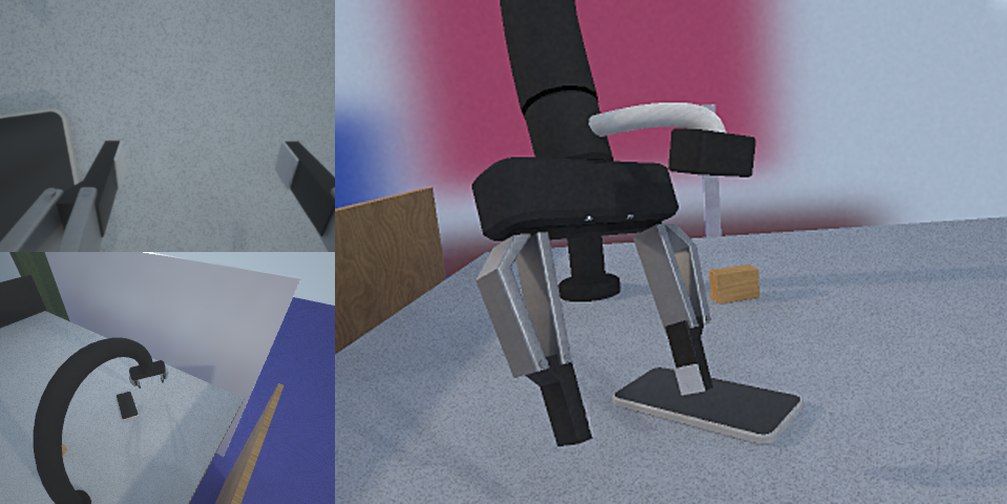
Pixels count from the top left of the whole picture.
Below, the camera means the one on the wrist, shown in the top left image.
[request] Report the point-to-point distance between point (x=128, y=7) and the phone at pixel (x=25, y=164). Reply in plain English.
[reply] That's roughly 0.145 m.
[request] Report the point-to-point distance between point (x=132, y=115) and point (x=230, y=249). Reply in plain English.
[reply] That's roughly 0.151 m.
[request] Report the point-to-point distance between point (x=144, y=102) and point (x=75, y=117). Reply in plain English.
[reply] That's roughly 0.056 m.
[request] Report the point-to-point distance between point (x=278, y=249) and point (x=237, y=245). Reply in plain English.
[reply] That's roughly 0.041 m.
